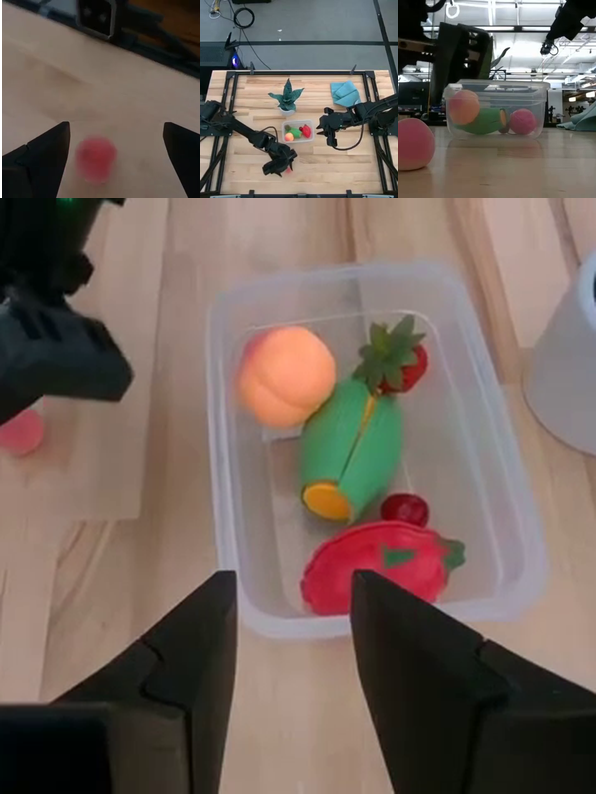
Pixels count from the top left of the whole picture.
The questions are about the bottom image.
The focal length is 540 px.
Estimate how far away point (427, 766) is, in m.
0.07
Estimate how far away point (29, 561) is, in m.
0.30
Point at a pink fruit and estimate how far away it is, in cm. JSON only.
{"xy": [17, 433], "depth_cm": 31.7}
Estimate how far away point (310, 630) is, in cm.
19.5
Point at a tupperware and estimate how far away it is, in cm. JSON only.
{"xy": [479, 493], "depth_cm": 23.1}
